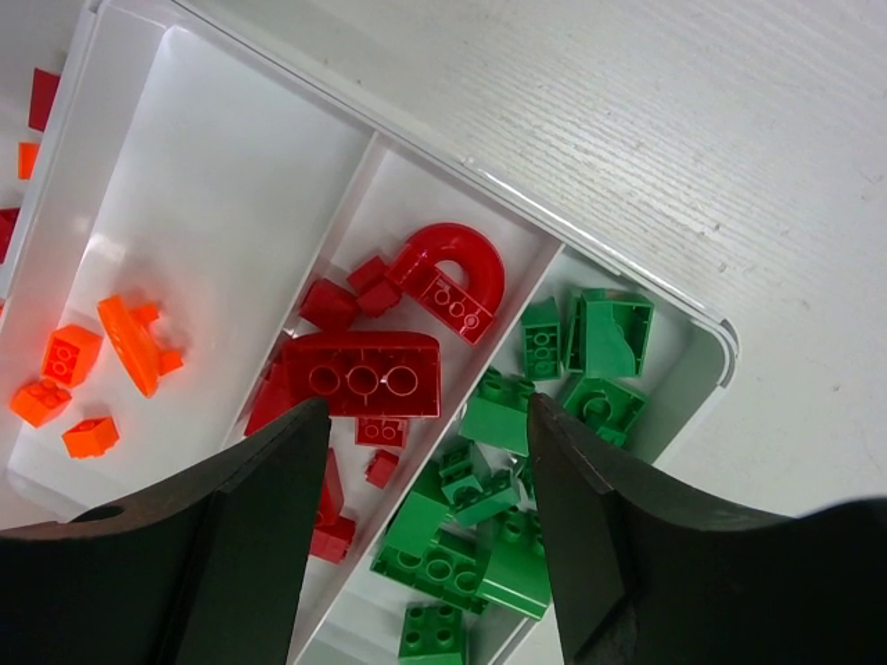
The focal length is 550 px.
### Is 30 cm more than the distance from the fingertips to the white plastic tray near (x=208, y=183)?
yes

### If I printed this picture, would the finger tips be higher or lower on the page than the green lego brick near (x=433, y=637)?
higher

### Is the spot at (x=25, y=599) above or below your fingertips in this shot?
below

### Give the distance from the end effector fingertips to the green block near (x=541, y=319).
9.3 cm

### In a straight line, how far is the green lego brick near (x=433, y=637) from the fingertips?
18.3 cm

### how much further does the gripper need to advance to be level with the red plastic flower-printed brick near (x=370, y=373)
5.2 cm

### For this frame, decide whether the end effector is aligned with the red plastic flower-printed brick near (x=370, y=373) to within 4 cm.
no

